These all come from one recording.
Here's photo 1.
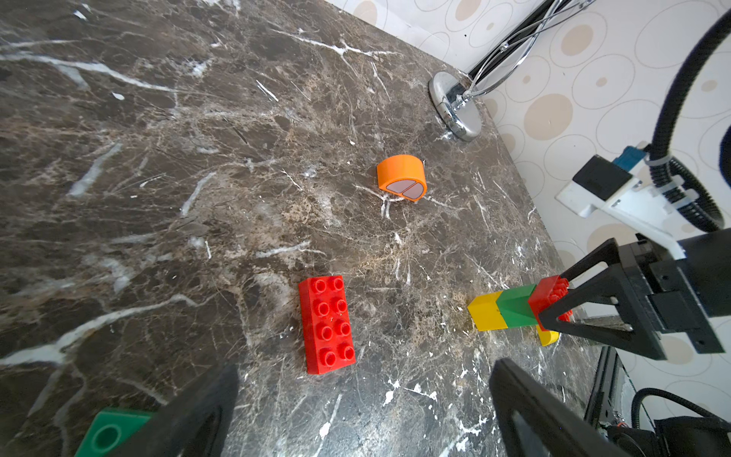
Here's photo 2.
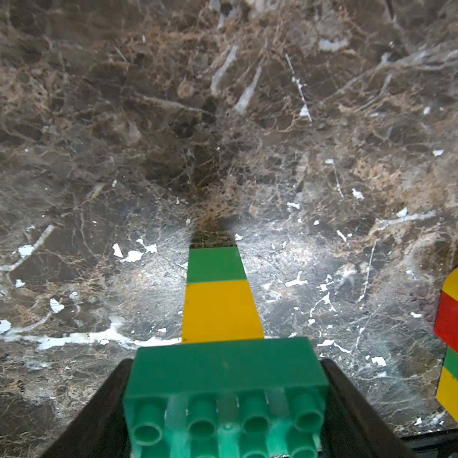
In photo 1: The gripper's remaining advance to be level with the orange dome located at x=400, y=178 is 22.6 centimeters.
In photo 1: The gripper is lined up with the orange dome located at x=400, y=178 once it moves 4.5 centimeters right and 0.3 centimeters up.
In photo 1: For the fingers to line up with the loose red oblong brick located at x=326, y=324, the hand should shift 2.7 centimeters left.
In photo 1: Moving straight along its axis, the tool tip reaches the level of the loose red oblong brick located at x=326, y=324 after 7.8 centimeters.
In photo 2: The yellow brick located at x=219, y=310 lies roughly 2.4 centimeters from the fingertips.
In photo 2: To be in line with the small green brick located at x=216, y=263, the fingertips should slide 0.5 centimeters left.
